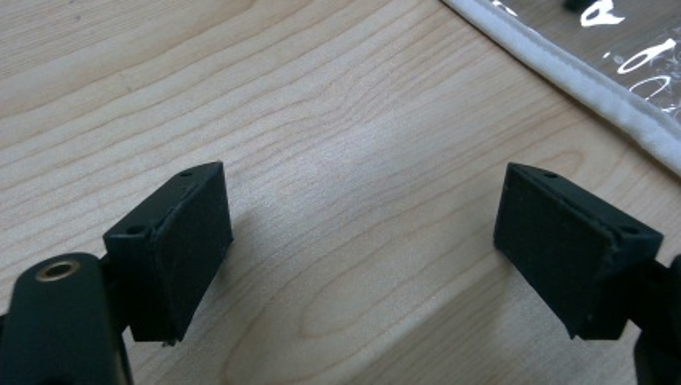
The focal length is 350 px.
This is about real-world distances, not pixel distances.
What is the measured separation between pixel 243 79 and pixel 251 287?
7.5 centimetres

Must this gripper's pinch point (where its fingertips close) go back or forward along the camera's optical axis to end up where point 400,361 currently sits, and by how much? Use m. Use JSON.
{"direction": "back", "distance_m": 0.022}

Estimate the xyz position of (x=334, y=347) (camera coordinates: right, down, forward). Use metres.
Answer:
(-0.002, 0.040, 0.091)

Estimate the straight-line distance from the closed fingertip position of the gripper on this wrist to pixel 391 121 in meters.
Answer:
0.029

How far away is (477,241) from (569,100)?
66mm

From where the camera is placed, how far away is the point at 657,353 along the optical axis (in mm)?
55

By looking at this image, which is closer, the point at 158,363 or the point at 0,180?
the point at 158,363

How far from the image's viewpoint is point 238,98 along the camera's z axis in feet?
0.404

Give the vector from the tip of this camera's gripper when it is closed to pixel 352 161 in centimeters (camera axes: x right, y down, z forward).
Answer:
(-0.6, -1.2, 0.2)

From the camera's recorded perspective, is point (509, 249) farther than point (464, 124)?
No

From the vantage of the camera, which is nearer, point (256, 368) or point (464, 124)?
point (256, 368)

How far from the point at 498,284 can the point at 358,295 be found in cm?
3.9

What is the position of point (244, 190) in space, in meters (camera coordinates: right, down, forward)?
(-0.030, -0.001, 0.109)

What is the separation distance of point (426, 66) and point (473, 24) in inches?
1.18

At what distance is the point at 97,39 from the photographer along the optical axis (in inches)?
5.30

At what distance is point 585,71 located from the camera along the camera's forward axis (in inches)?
4.72

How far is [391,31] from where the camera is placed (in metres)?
0.137

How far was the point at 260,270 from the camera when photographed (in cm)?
9.9

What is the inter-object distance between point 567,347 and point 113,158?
146 mm

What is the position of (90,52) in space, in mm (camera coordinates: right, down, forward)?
(-95, -54, 132)

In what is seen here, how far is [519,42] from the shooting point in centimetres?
12.9

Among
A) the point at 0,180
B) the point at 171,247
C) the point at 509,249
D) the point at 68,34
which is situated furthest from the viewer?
the point at 68,34

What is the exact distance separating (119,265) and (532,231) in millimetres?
82

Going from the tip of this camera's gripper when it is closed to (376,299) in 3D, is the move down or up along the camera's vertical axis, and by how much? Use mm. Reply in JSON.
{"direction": "down", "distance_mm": 27}

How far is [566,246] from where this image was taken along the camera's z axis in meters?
0.065

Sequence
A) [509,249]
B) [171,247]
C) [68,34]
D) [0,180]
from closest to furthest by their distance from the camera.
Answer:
1. [171,247]
2. [509,249]
3. [0,180]
4. [68,34]

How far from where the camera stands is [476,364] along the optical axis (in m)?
0.089
